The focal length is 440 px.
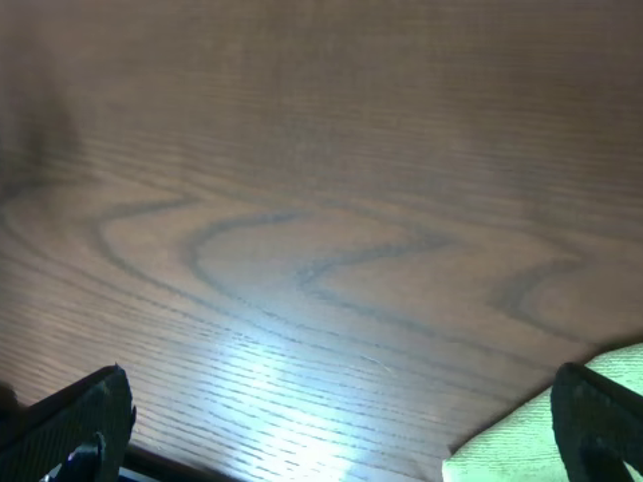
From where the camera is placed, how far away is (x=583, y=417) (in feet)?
0.269

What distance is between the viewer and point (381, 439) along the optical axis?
29.5cm

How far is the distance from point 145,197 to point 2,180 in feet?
0.514

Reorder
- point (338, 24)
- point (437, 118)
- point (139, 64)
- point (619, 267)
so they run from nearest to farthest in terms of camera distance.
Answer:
point (619, 267) < point (437, 118) < point (338, 24) < point (139, 64)

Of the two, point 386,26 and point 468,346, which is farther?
point 386,26

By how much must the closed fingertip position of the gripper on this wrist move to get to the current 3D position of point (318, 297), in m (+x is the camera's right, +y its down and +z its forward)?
(-0.005, 0.006, 0.219)

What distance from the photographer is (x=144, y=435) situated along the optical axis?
0.346 metres

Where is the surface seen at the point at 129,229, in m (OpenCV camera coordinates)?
(-0.158, -0.009, 0.362)

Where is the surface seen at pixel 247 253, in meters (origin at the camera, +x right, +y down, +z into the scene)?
(-0.056, 0.010, 0.331)

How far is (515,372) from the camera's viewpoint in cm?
27.3

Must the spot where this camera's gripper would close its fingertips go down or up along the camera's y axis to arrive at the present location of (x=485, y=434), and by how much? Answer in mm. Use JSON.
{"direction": "down", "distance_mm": 88}

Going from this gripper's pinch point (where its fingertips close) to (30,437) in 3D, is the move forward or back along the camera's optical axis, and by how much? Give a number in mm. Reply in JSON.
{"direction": "back", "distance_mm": 28}

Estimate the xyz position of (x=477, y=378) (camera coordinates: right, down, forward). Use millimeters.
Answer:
(102, 89, 280)

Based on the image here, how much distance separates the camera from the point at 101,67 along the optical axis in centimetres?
38.2

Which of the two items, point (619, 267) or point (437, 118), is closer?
point (619, 267)

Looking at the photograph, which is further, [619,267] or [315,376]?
[315,376]

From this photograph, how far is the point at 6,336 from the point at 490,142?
434mm

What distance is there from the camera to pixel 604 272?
26.3 cm

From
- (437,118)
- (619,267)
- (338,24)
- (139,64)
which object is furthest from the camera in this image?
(139,64)

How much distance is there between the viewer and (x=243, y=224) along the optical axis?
33.4 centimetres

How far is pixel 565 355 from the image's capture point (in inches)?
10.47

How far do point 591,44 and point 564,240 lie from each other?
0.129 m

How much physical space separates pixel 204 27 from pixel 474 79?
22.0 centimetres

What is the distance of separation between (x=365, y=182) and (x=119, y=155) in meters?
0.211

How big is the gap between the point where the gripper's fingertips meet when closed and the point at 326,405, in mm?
227

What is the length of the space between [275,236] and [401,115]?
126 millimetres

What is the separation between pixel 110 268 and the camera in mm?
365
